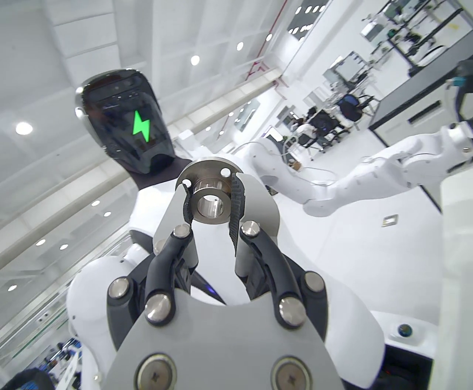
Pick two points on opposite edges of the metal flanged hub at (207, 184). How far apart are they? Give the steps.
Physical size ≈ 5.1 cm
Opposite edges: (197, 221), (215, 157)
Size in pixels = √((215 − 197)² + (221 − 157)²) = 66 px
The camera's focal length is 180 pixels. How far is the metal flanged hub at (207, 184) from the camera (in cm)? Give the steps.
Distance = focal length × physical size ÷ size in pixels = 180 × 5.1 ÷ 66 = 13.9 cm
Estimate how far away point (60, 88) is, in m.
2.38
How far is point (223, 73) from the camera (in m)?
4.71
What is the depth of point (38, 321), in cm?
416.5
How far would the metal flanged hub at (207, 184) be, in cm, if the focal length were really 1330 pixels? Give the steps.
Distance = focal length × physical size ÷ size in pixels = 1330 × 5.1 ÷ 66 = 102.8 cm
